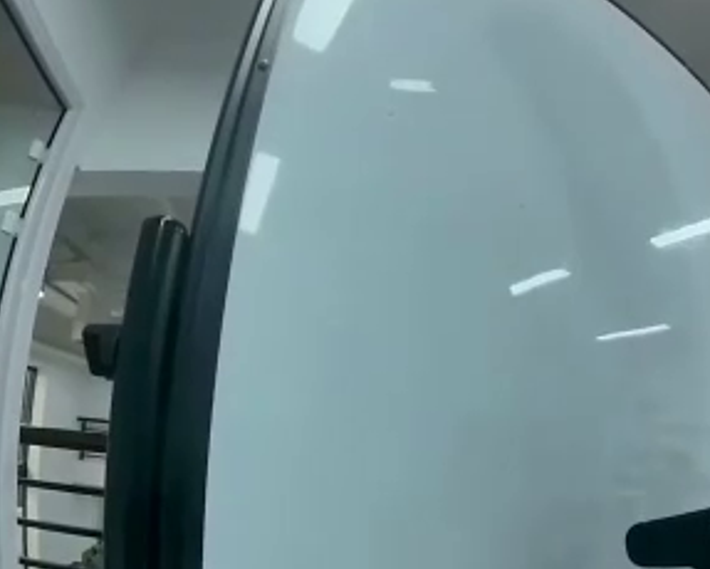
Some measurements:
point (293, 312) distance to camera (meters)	0.167
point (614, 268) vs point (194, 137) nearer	point (614, 268)
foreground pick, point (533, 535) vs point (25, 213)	point (533, 535)
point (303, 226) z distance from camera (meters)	0.184
